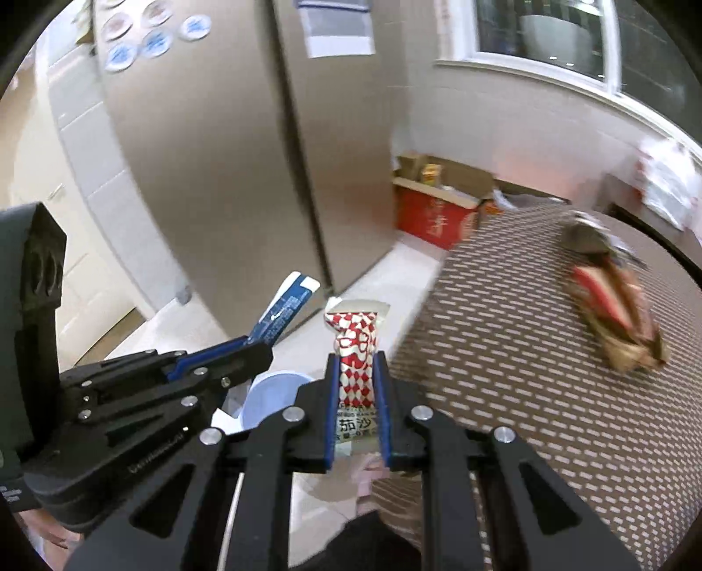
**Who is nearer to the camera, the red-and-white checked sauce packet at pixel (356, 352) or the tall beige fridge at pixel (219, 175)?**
the red-and-white checked sauce packet

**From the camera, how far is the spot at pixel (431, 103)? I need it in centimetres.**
about 106.2 centimetres

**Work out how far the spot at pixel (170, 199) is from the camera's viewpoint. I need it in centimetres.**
about 50.9 centimetres

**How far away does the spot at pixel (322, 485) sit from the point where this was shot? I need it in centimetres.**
about 66.1 centimetres

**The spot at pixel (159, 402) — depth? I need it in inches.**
about 3.2 inches

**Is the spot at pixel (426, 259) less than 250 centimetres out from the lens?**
yep

